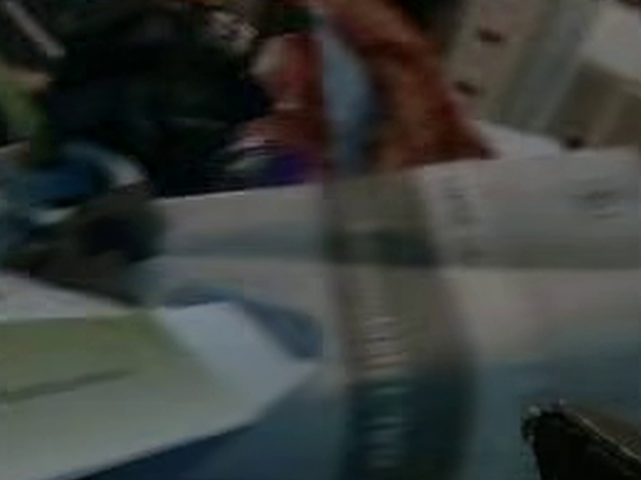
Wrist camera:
The distance from the camera to the spot at (45,331) is 21.3 cm.
Seen from the camera, the spot at (491,417) lies at a depth of 28.0 cm.
Between the spot at (445,104) and the spot at (343,274), the one closer to the camera is the spot at (343,274).
A string stretched from the spot at (181,176) to the spot at (45,331) would measure 19.1 cm.
The spot at (181,176) sits 39.9 cm from the camera.
From the viewpoint of this photo, the spot at (405,212) is 33.1 cm away.
